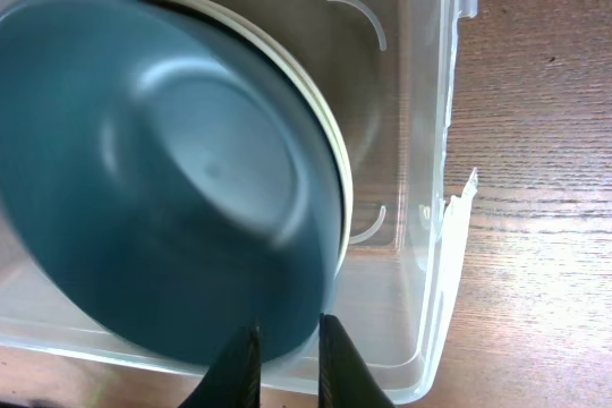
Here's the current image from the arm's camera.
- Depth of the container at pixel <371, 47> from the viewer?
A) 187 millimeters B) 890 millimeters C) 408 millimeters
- A)
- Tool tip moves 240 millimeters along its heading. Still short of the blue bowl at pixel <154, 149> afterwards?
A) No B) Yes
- A)
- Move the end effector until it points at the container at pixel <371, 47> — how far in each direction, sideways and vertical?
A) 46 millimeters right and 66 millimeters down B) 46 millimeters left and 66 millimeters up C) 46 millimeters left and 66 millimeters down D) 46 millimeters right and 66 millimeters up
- D)
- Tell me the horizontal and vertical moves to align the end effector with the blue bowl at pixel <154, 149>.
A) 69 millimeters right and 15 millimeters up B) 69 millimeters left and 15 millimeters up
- B)
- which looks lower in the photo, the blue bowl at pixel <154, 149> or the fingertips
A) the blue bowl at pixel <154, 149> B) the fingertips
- B)
